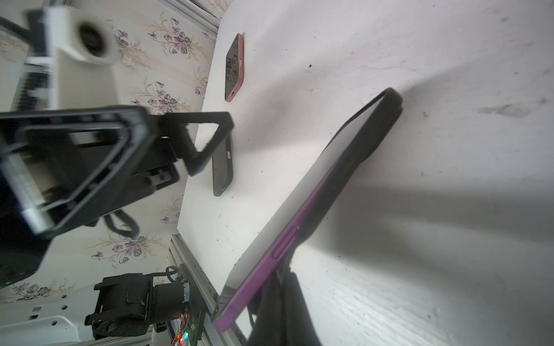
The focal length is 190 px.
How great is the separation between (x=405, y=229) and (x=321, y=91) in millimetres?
149

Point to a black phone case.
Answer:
(381, 126)

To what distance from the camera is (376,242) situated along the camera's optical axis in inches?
5.46

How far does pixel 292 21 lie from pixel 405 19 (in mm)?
189

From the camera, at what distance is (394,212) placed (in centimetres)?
13.3

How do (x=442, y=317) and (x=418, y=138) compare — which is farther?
(x=418, y=138)

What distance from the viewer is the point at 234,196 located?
0.34 metres

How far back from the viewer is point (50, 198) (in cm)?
11.5

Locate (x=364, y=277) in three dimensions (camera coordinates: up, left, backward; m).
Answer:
(-0.072, -0.062, -0.141)

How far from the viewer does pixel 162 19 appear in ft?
2.13

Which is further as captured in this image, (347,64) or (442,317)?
(347,64)

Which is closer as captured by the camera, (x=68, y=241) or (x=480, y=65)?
(x=480, y=65)

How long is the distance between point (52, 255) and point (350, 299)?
2.492 feet

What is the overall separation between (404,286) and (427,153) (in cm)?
7.9

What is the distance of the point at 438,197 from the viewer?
11.6 cm

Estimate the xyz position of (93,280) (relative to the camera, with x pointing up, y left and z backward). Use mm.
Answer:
(-295, 539, -561)

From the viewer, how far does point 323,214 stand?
0.10 metres

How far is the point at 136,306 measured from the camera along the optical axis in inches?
13.09
